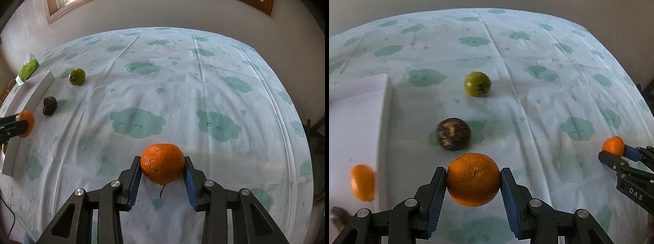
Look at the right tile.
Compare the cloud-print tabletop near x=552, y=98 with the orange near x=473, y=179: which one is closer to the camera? The orange
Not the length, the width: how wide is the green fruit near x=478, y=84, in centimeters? 3.7cm
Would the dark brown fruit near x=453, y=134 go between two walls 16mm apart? No
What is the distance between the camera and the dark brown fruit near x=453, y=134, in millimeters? 178mm
